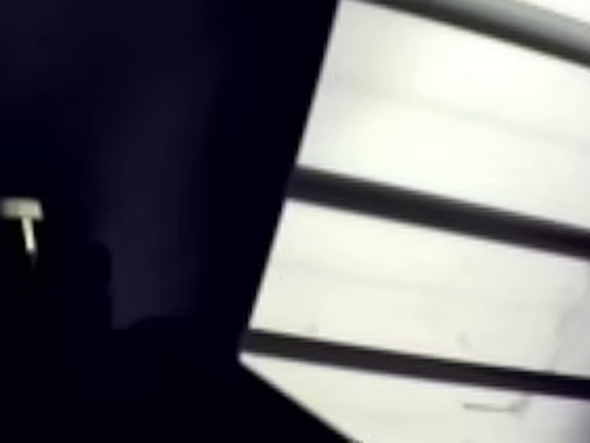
(1) I want the depth gap: how far behind the point at (74,129) is the point at (525,196)? (Unit: cm) Tell me briefly.
Solution: Just about 2.8 cm.
